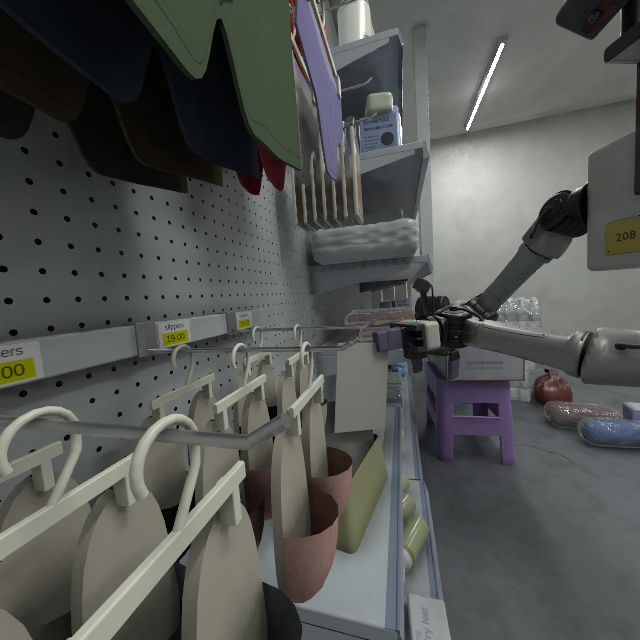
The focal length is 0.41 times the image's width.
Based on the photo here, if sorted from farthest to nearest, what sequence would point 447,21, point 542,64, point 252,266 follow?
point 542,64, point 447,21, point 252,266

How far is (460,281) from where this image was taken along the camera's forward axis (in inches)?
146.86

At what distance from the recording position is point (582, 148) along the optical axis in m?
3.25

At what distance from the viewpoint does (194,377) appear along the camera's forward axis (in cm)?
42.2

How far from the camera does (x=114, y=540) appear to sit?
158mm

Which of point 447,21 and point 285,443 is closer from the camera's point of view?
point 285,443

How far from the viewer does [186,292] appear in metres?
0.41

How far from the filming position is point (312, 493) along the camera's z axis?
0.26 m

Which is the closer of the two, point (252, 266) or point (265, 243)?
point (252, 266)

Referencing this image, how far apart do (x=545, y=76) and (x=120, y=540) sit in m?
4.14

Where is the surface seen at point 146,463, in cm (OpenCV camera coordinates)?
(-15.7, 13.0, 25.6)

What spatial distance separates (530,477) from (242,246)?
1.40 m

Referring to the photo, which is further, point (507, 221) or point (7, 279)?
point (507, 221)

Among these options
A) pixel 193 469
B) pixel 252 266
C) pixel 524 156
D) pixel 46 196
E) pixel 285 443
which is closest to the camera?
pixel 193 469

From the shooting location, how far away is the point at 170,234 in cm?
38.9

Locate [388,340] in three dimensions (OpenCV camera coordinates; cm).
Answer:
(13.3, 4.0, 54.8)

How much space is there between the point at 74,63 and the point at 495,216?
429.8 centimetres

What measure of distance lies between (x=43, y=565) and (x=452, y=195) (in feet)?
14.22

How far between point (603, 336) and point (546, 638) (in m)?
0.72

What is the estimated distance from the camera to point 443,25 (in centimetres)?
207.6

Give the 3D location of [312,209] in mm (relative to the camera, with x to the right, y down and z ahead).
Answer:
(-20, -289, 738)

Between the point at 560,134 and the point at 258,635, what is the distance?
4.83m

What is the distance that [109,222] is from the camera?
0.31 metres
